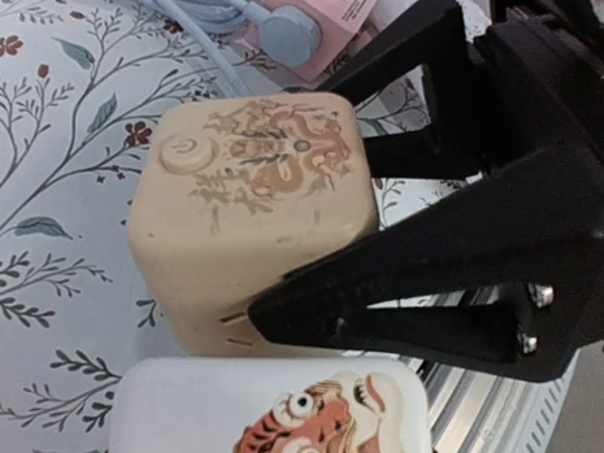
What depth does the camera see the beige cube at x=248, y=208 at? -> 91 mm
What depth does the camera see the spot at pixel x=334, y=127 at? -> 109 mm
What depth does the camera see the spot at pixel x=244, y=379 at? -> 70 mm
